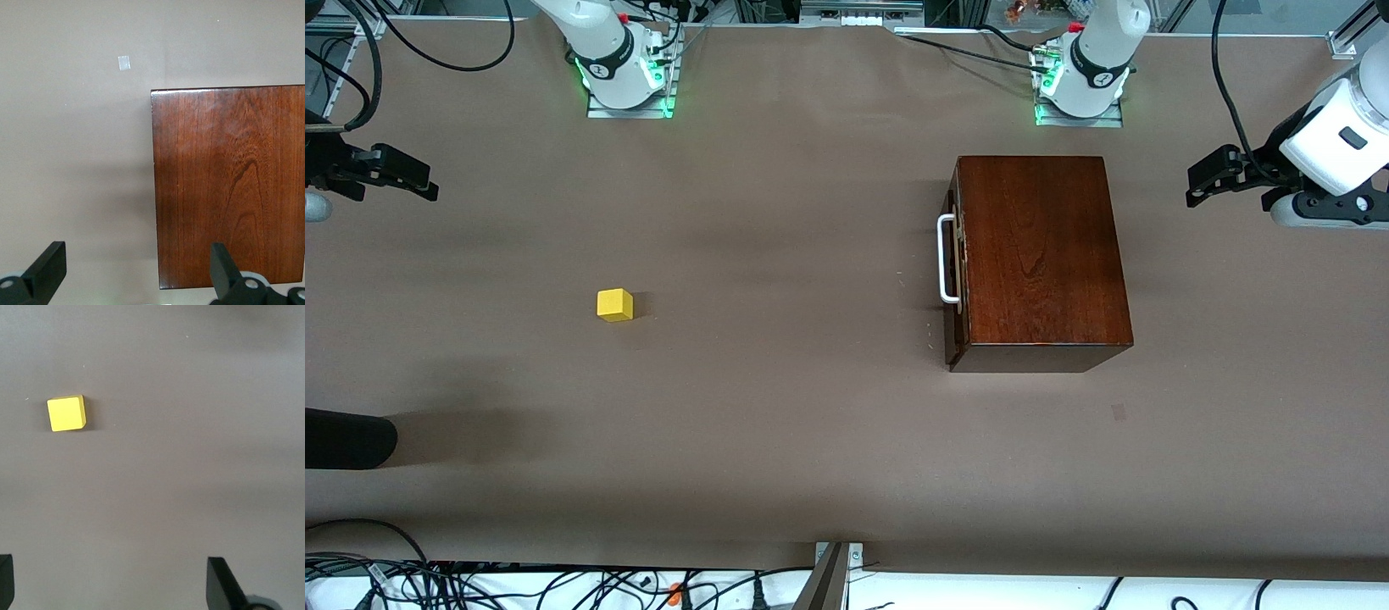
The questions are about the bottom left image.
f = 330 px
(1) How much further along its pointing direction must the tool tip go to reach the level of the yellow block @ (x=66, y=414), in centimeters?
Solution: 36.5
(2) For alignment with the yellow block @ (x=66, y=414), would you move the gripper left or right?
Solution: left
